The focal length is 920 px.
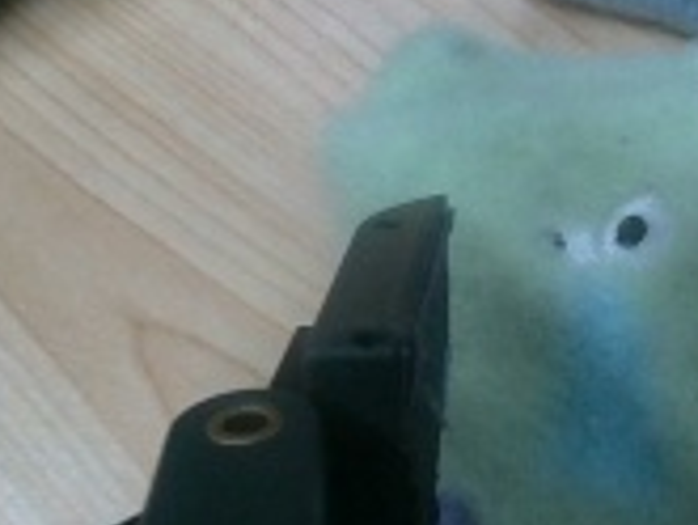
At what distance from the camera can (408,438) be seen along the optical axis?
0.236 ft

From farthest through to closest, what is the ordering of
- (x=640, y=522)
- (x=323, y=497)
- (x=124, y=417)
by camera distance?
1. (x=124, y=417)
2. (x=640, y=522)
3. (x=323, y=497)

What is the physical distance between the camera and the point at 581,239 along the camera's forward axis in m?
0.099

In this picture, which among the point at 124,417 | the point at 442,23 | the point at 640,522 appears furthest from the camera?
the point at 442,23

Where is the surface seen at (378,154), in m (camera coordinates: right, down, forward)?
(0.004, -0.013, 0.111)

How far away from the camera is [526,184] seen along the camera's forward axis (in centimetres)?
10.2

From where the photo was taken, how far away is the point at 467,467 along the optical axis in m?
0.095

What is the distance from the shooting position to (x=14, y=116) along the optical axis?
0.546 ft

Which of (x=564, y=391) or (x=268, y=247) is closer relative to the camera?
(x=564, y=391)

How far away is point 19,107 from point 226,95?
0.117 feet

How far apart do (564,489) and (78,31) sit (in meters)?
0.124

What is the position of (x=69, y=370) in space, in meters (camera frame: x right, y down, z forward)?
(-0.040, 0.016, 0.144)

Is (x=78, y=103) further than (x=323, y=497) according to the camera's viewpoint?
Yes

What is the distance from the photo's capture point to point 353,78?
0.517 ft

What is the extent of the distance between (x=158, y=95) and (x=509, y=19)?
6.2 centimetres

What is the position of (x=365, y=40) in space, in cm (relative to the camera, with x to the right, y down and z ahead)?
(0.3, -3.9, 16.1)

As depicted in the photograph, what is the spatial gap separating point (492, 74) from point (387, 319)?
0.053 meters

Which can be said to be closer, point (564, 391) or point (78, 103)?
point (564, 391)

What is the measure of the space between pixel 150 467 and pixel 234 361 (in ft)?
0.061

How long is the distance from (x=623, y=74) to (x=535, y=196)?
25 millimetres

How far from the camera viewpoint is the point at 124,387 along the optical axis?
14.1cm

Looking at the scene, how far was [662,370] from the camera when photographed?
0.306ft

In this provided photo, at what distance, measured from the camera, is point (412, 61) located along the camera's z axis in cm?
12.2
